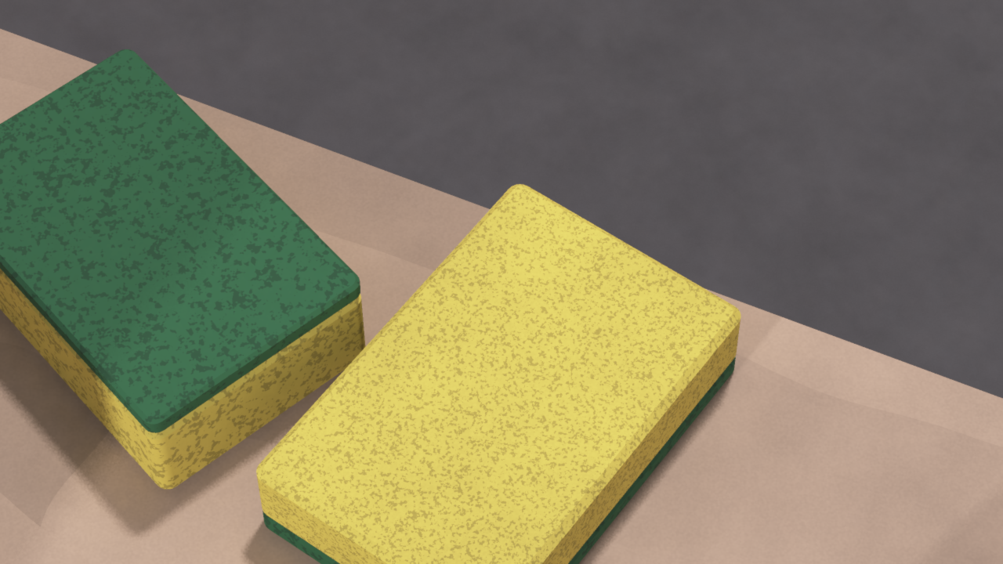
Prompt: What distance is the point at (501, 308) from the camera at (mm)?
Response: 644 millimetres

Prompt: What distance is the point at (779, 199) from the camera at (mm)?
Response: 1713 millimetres

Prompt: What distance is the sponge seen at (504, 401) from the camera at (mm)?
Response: 628 millimetres

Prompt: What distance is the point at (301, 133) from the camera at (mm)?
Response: 1746 millimetres

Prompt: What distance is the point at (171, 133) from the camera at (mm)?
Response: 666 millimetres

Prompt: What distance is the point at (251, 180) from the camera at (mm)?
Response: 657 millimetres

